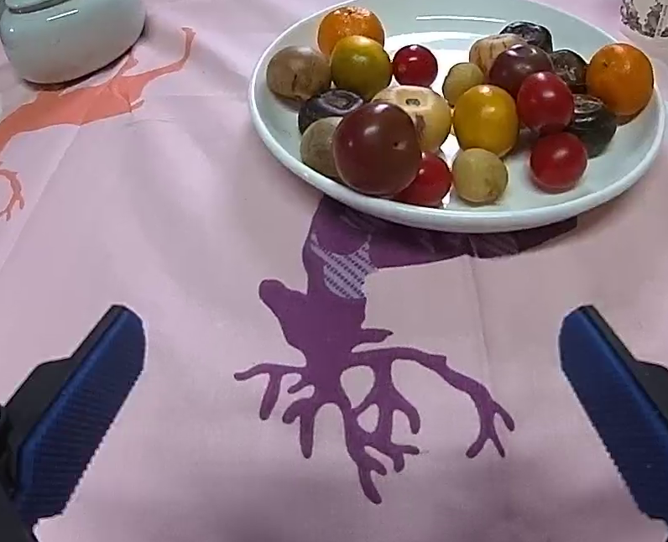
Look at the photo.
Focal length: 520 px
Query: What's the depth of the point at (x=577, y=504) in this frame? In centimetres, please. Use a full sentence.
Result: The point at (x=577, y=504) sits 16.4 centimetres from the camera.
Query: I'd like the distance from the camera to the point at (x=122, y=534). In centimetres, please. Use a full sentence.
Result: Looking through the camera, the point at (x=122, y=534) is about 17.1 centimetres away.
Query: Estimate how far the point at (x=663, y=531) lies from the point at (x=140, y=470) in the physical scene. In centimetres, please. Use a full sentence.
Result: Taking depth into account, the point at (x=140, y=470) and the point at (x=663, y=531) are 20.2 centimetres apart.
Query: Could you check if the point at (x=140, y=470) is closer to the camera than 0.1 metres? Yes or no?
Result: No.
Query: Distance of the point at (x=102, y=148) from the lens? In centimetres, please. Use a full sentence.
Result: From the viewpoint of this photo, the point at (x=102, y=148) is 31.0 centimetres away.
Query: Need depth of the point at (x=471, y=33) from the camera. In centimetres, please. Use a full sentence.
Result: The camera is separated from the point at (x=471, y=33) by 34.3 centimetres.
